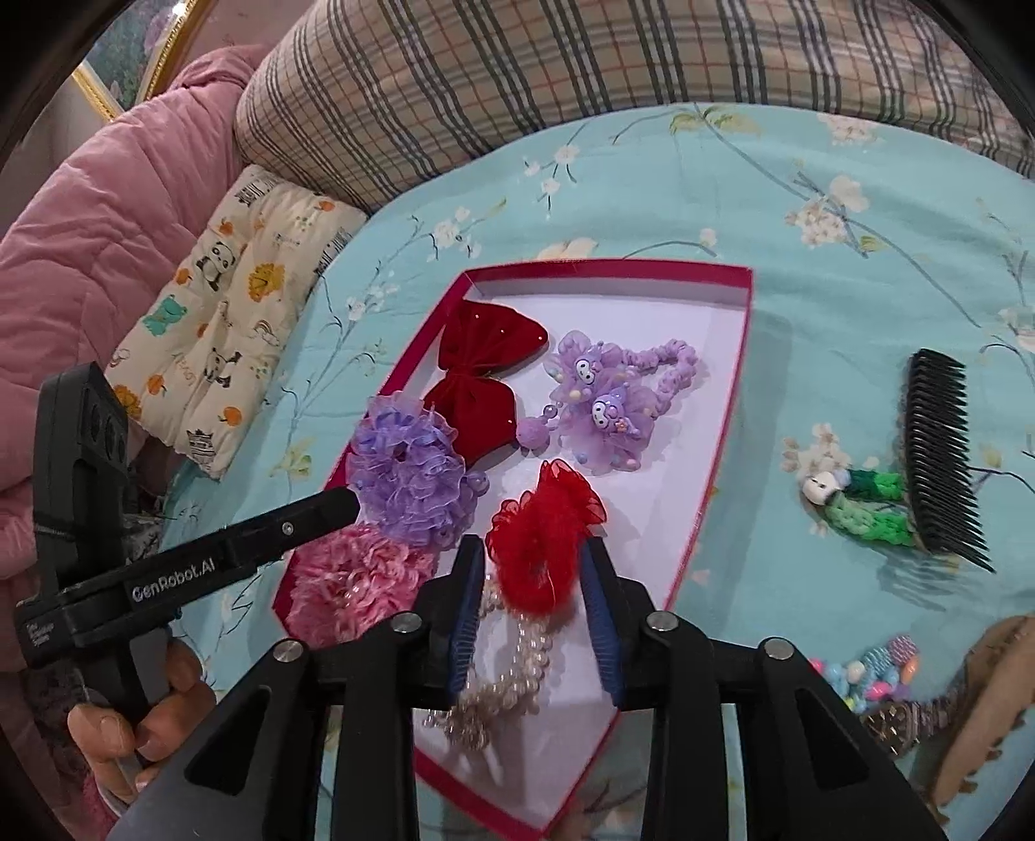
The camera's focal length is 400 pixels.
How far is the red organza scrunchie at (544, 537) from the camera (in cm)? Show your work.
Actual size ≈ 6.2 cm
Edges: (508, 607), (572, 469)
Size in the image = √((572 - 508)² + (607 - 469)²) = 152 px
Distance from the camera = focal length · actual size / size in the image = 400 · 6.2 / 152 = 16.3 cm
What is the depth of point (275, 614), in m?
0.206
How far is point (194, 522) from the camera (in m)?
0.387
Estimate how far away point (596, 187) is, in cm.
27.2
